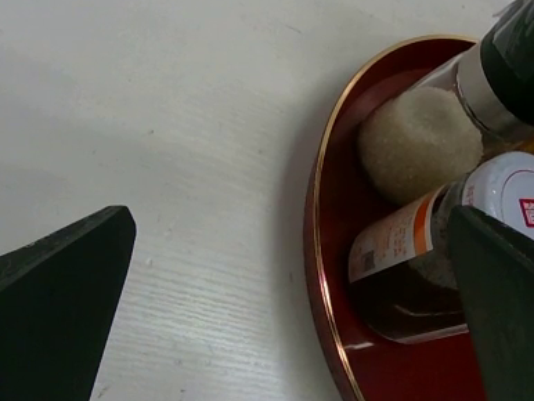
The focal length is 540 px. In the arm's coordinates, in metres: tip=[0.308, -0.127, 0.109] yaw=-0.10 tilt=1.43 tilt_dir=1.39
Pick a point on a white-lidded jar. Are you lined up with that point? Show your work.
White-lidded jar: pixel (403, 282)
Spot straight below the gripper: (176, 300)
Error right in the image ≈ 0.081 m
Error up in the image ≈ 0.007 m
Image right, in the arm's axes = (cos(yaw), sin(yaw)) = (cos(-0.10), sin(-0.10)) = (0.995, -0.100)
Image up, in the arm's axes = (-sin(yaw), cos(yaw)) = (0.100, 0.995)
Move = error right × image right + error up × image up = 0.081 × (0.995, -0.100) + 0.007 × (0.100, 0.995) = (0.081, -0.001) m
Goal = tip + move = (0.308, -0.127) + (0.081, -0.001) = (0.389, -0.128) m
Length of the move = √(0.081² + (-0.001)²) = 0.081 m
Lined up (within 0.02 m)? 0.081 ≥ 0.02, so no
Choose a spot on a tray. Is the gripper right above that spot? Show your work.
Tray: pixel (415, 400)
Spot straight below the gripper: (176, 300)
Error right in the image ≈ 0.119 m
Error up in the image ≈ -0.032 m
Image right, in the arm's axes = (cos(yaw), sin(yaw)) = (cos(-0.10), sin(-0.10)) = (0.995, -0.100)
Image up, in the arm's axes = (-sin(yaw), cos(yaw)) = (0.100, 0.995)
Move = error right × image right + error up × image up = 0.119 × (0.995, -0.100) + (-0.032) × (0.100, 0.995) = (0.115, -0.044) m
Goal = tip + move = (0.308, -0.127) + (0.115, -0.044) = (0.423, -0.171) m
Length of the move = √(0.115² + (-0.044)²) = 0.123 m
Lined up (within 0.02 m)? 0.123 ≥ 0.02, so no
